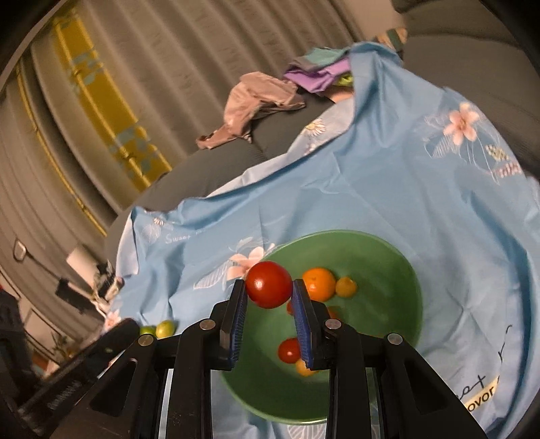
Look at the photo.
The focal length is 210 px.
- Find the real distance, not the image one, between the spot at pixel (362, 332) and the spot at pixel (314, 212). Answer in a sentence.
- The straight-line distance between the spot at pixel (362, 332) and the spot at pixel (314, 212) is 25.4 centimeters.
- Find the real distance, not the image one, between the spot at pixel (95, 187) and the spot at pixel (100, 205). Answer in a sentence.
- The straight-line distance between the spot at pixel (95, 187) and the spot at pixel (100, 205) is 11.7 centimeters.
- Find the real distance, not the image one, between the spot at pixel (439, 271) and the spot at pixel (247, 377). Answer in a sentence.
- The straight-line distance between the spot at pixel (439, 271) and the spot at pixel (247, 377) is 25.0 centimeters.
- What's the range from the camera to the spot at pixel (362, 332)? Answer in a sentence.
- The photo places the spot at pixel (362, 332) at a depth of 19.8 centimeters.
